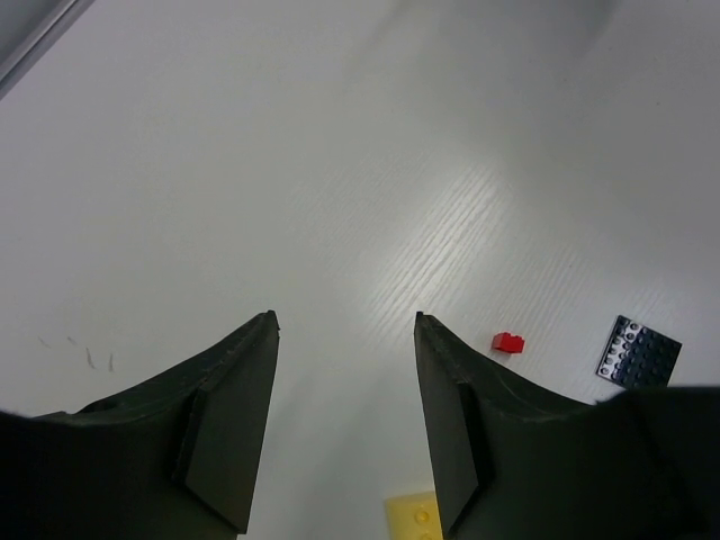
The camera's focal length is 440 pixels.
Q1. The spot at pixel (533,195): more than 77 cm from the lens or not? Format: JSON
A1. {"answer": false}

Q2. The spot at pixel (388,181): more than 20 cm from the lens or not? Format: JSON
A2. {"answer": true}

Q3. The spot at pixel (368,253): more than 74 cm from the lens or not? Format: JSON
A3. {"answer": false}

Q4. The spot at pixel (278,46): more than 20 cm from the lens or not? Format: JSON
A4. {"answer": true}

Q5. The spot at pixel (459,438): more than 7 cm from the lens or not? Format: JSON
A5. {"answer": true}

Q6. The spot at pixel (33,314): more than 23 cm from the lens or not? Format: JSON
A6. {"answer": true}

